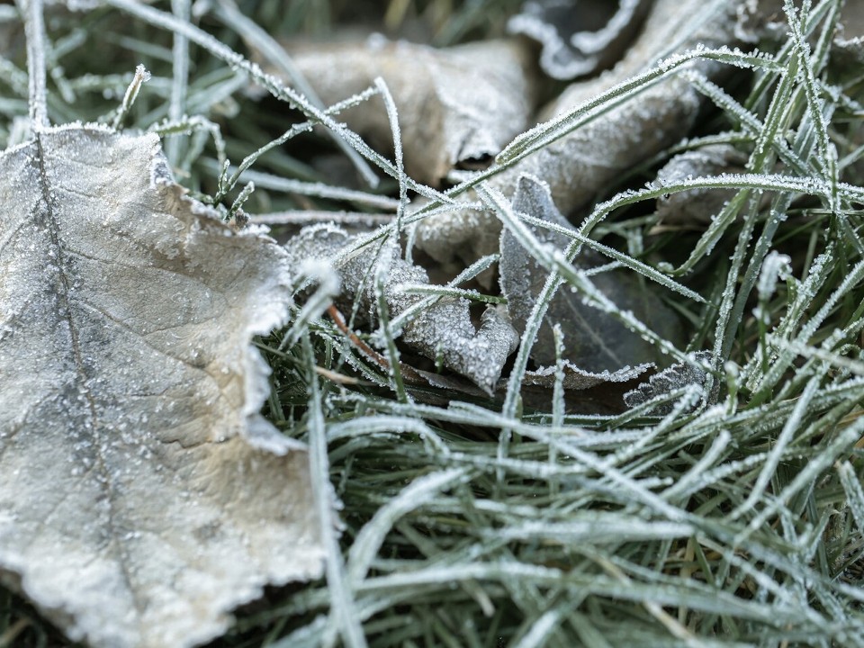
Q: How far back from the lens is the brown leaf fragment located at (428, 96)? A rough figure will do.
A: 0.22 metres.
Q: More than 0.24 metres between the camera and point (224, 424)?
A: No.
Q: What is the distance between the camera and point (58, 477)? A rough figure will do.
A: 0.16 metres.
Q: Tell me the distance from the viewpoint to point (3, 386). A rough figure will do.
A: 0.17 metres.
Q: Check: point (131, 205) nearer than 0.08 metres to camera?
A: No.
